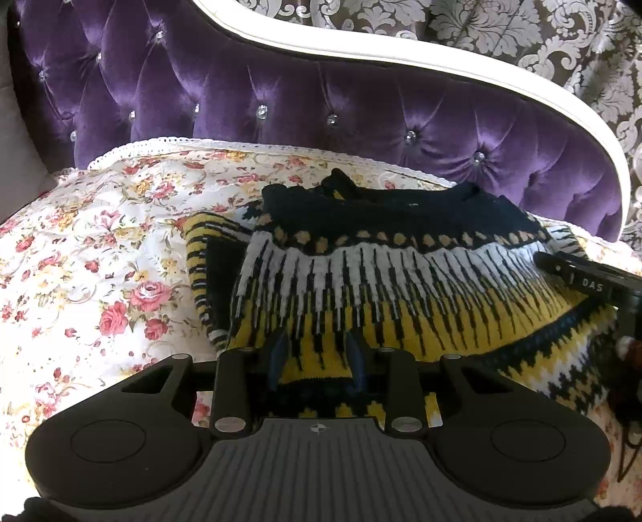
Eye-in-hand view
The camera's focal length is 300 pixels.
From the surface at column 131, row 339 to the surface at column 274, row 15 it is sixteen inches.
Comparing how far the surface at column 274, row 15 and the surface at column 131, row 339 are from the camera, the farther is the surface at column 274, row 15.
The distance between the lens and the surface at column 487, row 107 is eleven inches.
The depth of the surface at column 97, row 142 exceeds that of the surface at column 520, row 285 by five inches.
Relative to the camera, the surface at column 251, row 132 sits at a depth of fourteen inches.
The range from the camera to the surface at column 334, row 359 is six inches.
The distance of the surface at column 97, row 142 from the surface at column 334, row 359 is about seventeen inches.
